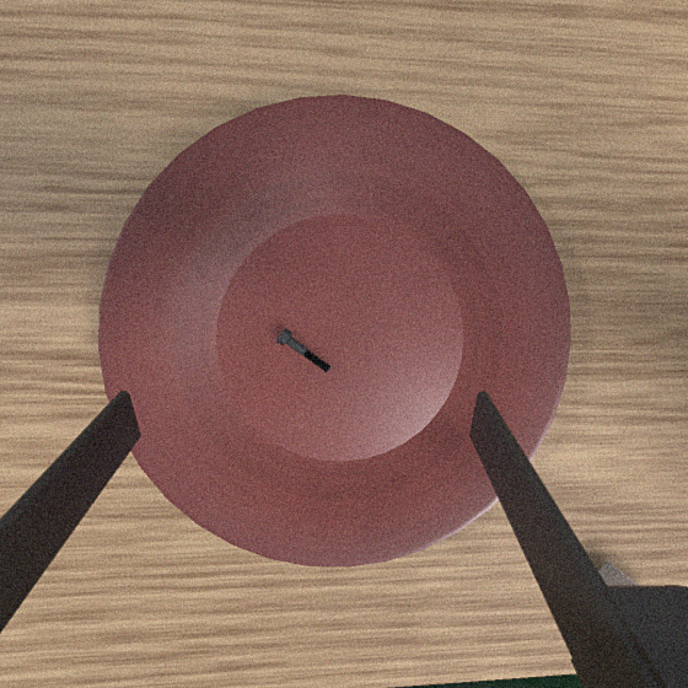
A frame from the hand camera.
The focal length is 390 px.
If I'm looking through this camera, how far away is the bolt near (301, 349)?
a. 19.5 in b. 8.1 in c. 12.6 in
b
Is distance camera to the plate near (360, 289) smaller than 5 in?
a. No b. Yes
a
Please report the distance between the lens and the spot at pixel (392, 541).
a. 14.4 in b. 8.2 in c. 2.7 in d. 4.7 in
b
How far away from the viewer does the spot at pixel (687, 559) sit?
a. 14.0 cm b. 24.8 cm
b
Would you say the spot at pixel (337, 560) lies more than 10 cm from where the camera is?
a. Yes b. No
a
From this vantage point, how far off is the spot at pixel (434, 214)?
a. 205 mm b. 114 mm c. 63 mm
a
